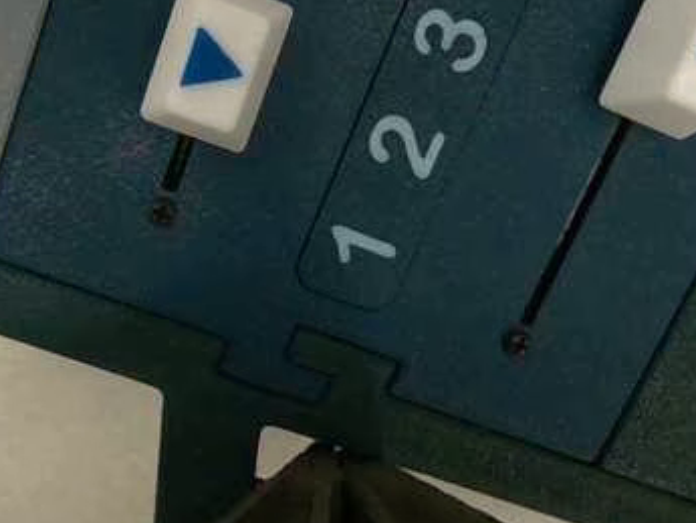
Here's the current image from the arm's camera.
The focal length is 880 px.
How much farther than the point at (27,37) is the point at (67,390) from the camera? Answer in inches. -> 1.9 inches
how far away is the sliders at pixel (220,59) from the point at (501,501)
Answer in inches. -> 3.5 inches
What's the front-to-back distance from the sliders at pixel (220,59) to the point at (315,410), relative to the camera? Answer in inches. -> 1.0 inches
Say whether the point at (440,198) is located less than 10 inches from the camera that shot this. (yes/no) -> Yes
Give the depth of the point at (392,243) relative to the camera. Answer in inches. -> 4.9 inches
